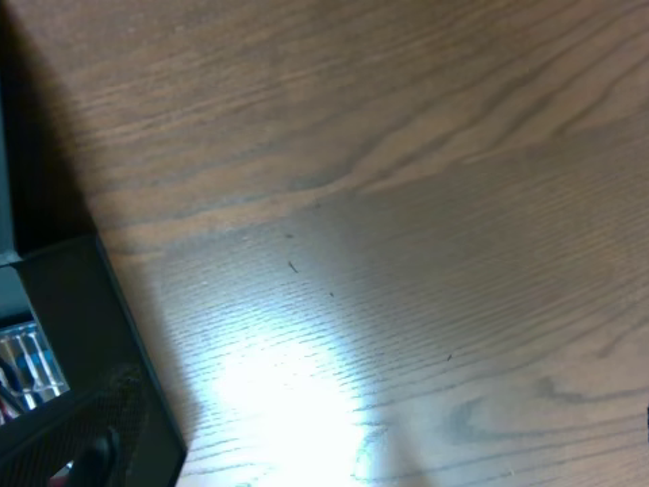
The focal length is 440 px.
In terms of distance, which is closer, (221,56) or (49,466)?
(49,466)

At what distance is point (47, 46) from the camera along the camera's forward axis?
284 millimetres

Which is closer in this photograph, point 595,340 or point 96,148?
point 96,148

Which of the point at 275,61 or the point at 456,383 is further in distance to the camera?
the point at 456,383

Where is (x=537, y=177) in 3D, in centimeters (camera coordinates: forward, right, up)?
(30.6, 15.3, 4.7)

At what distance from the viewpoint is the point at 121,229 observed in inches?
12.11

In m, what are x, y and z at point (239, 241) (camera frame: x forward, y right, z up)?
(0.310, -0.058, 0.001)

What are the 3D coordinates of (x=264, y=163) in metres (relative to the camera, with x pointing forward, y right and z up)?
(0.300, -0.040, 0.054)

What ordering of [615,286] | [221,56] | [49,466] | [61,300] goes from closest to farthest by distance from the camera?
[49,466]
[61,300]
[221,56]
[615,286]

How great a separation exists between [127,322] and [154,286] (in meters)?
0.033

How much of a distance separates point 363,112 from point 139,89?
146 mm

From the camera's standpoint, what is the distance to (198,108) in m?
0.293

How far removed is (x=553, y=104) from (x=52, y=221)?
0.353 m

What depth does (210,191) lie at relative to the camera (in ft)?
0.996

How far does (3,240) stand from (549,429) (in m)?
0.397

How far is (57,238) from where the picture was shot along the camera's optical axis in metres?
0.308

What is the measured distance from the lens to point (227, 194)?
11.96 inches

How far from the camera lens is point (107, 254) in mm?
311

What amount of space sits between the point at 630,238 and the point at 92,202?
38.8 centimetres

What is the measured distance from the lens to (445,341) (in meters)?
0.329

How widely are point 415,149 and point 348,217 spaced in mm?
66

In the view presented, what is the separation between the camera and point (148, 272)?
314 mm

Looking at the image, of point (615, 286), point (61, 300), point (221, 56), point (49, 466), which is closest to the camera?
point (49, 466)
